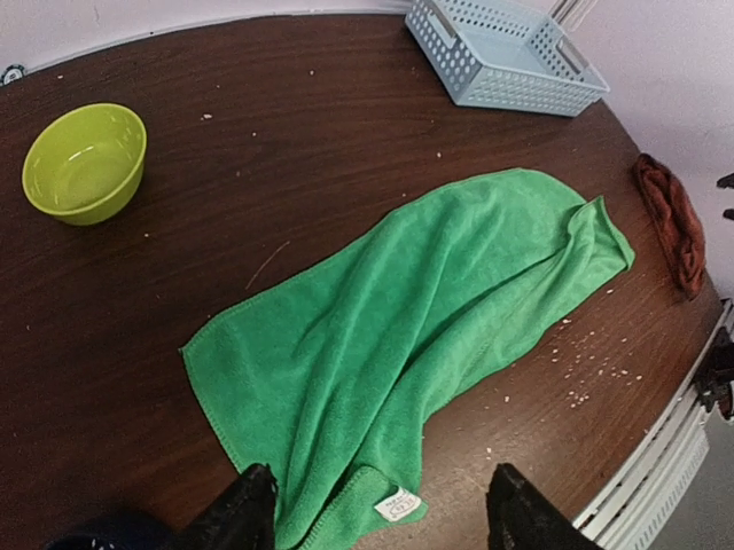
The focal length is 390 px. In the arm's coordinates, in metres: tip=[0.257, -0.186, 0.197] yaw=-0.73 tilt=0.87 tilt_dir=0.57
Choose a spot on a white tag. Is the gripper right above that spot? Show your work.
White tag: pixel (404, 503)
Where the gripper would land: (303, 456)
Offset right in the picture: about 0.070 m
Offset up in the picture: about -0.034 m
Picture right, in the arm's axes = (cos(yaw), sin(yaw)) = (cos(-0.73), sin(-0.73)) = (0.745, -0.667)
Picture up, in the arm's axes = (-sin(yaw), cos(yaw)) = (0.667, 0.745)
Move = offset right * picture right + offset up * picture up = 0.070 * (0.745, -0.667) + (-0.034) * (0.667, 0.745) = (0.029, -0.072) m
Goal = tip + move = (0.257, -0.186) + (0.029, -0.072) = (0.286, -0.258) m
Distance to move = sqrt(0.029^2 + (-0.072)^2) = 0.078 m
Lined up (within 0.02 m)? 0.078 >= 0.02, so no
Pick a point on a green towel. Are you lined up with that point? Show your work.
Green towel: pixel (319, 377)
Where the gripper would land: (303, 456)
Offset right in the picture: about 0.010 m
Offset up in the picture: about 0.058 m
Picture right, in the arm's axes = (cos(yaw), sin(yaw)) = (cos(-0.73), sin(-0.73)) = (0.745, -0.667)
Picture up, in the arm's axes = (-sin(yaw), cos(yaw)) = (0.667, 0.745)
Move = offset right * picture right + offset up * picture up = 0.010 * (0.745, -0.667) + 0.058 * (0.667, 0.745) = (0.046, 0.037) m
Goal = tip + move = (0.257, -0.186) + (0.046, 0.037) = (0.303, -0.149) m
Distance to move = sqrt(0.046^2 + 0.037^2) = 0.059 m
Lined up (within 0.02 m)? 0.059 >= 0.02, so no
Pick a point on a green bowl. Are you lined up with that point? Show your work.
Green bowl: pixel (83, 169)
Where the gripper would land: (303, 456)
Offset right in the picture: about -0.223 m
Offset up in the picture: about 0.210 m
Picture right, in the arm's axes = (cos(yaw), sin(yaw)) = (cos(-0.73), sin(-0.73)) = (0.745, -0.667)
Picture up, in the arm's axes = (-sin(yaw), cos(yaw)) = (0.667, 0.745)
Move = offset right * picture right + offset up * picture up = -0.223 * (0.745, -0.667) + 0.210 * (0.667, 0.745) = (-0.026, 0.305) m
Goal = tip + move = (0.257, -0.186) + (-0.026, 0.305) = (0.231, 0.119) m
Distance to move = sqrt((-0.026)^2 + 0.305^2) = 0.306 m
Lined up (within 0.02 m)? 0.306 >= 0.02, so no
